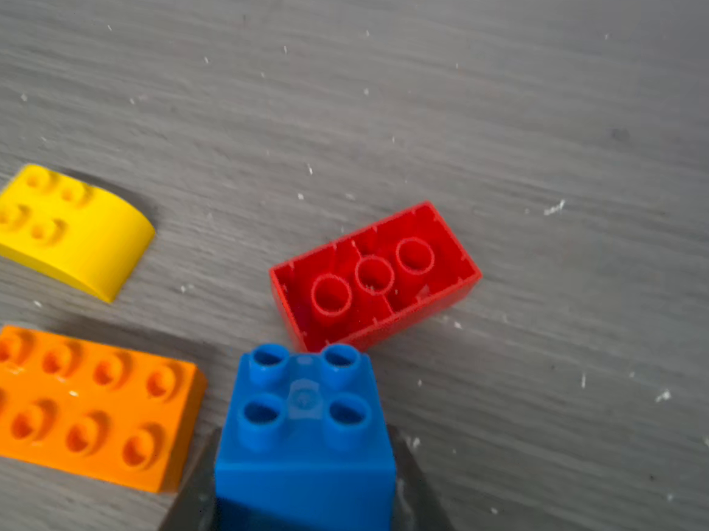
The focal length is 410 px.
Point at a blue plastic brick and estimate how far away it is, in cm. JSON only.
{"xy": [307, 457], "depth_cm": 6.8}
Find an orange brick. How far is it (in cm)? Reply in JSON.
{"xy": [75, 406], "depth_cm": 11.1}
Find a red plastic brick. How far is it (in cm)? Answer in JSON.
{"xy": [363, 287], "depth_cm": 12.6}
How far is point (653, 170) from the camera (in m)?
0.179
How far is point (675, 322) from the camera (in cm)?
14.3
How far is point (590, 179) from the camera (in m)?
0.177
